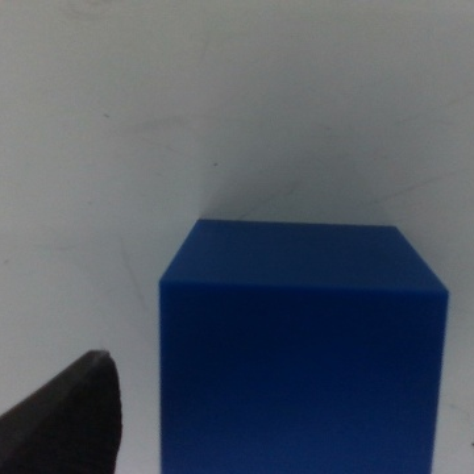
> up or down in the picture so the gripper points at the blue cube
up
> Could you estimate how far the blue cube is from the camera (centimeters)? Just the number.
10
